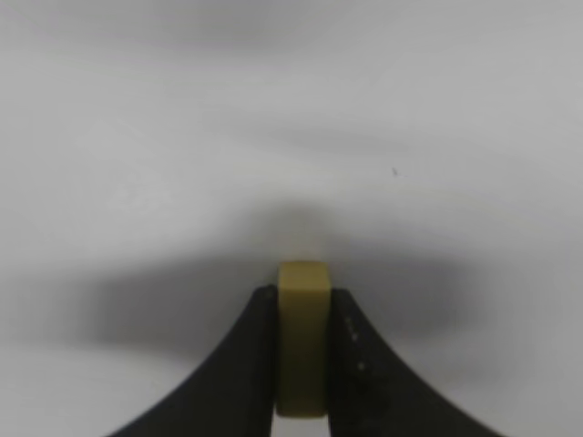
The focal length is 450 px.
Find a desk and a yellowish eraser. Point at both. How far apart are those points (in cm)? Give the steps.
Desk: at (291, 109), depth ≈ 11.6 cm
Yellowish eraser: at (301, 350), depth ≈ 10.6 cm
Difference in the image plane ≈ 5.9 cm
Depth difference = 11.6 - 10.6 = 1.0 cm
Distance = √(difference in the image plane² + depth difference²) = √(5.9² + 1.0²) = 6.0 cm
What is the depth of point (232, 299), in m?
0.123
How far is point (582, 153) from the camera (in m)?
0.121
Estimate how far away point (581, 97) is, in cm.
11.9
